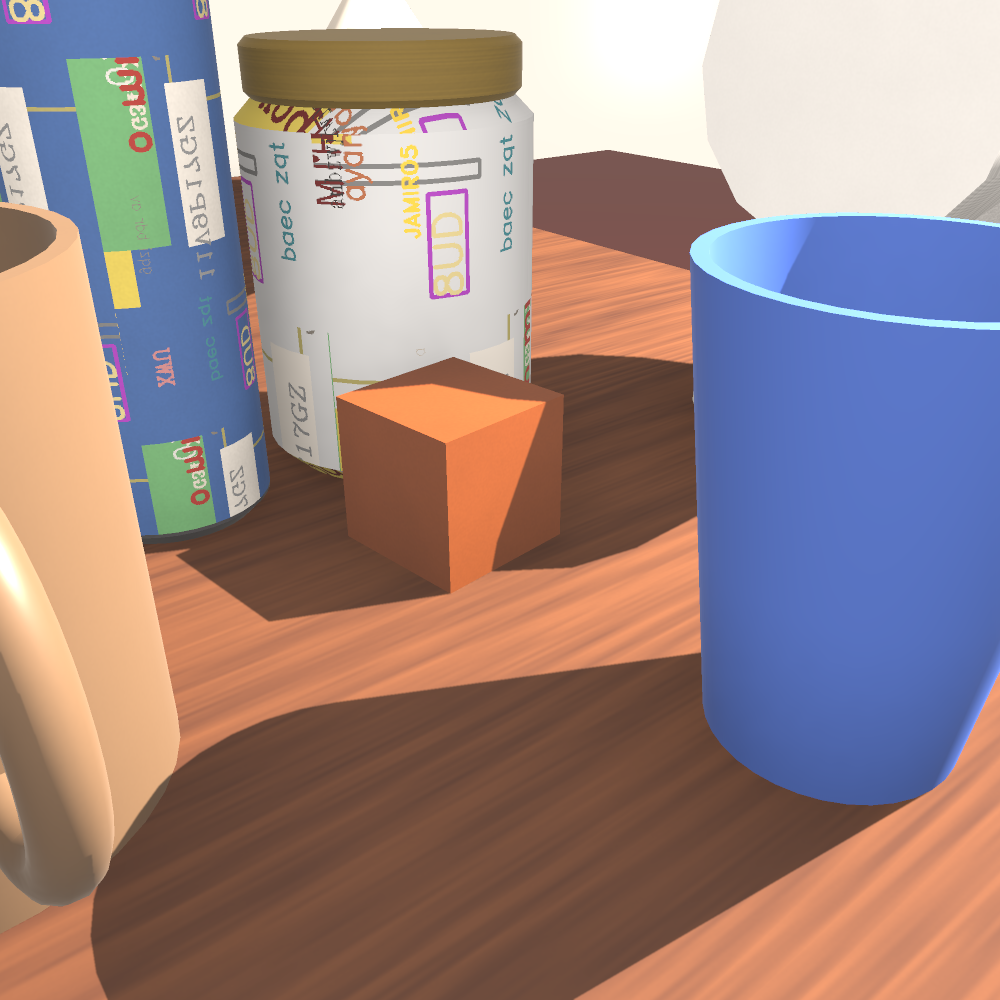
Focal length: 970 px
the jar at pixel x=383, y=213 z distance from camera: 0.243 m
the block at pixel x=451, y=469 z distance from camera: 0.219 m
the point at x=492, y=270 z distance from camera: 0.262 m
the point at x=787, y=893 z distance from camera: 0.157 m
